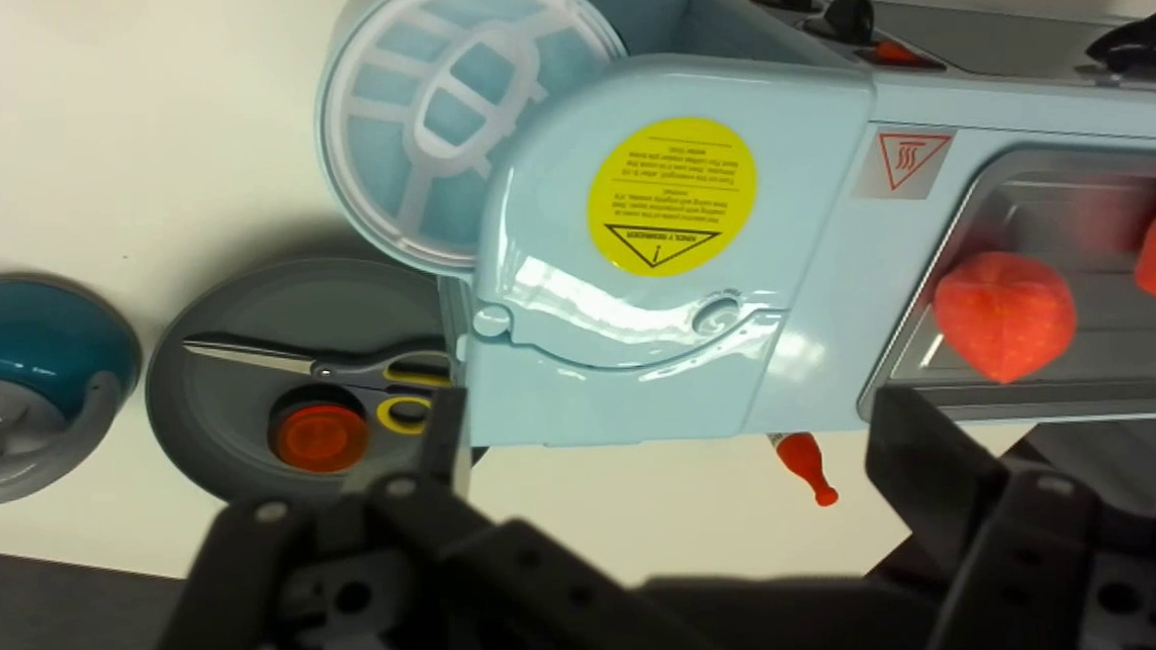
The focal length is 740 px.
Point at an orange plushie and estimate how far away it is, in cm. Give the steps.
Pixel: (1002, 298)
Opposite edges: (970, 258), (1043, 367)
Size in the image = √((1043 − 970)² + (367 − 258)²) = 131 px
Real size ≈ 5.5 cm
Distance from the camera = focal length × real size ÷ size in the image = 740 × 5.5 ÷ 131 = 31.1 cm
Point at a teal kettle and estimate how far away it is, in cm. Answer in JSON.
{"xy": [27, 362], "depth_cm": 44.8}
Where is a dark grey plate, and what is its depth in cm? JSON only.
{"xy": [351, 306], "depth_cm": 51.8}
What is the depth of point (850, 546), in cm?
84.1
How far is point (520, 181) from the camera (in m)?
0.265
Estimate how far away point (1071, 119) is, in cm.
29.3
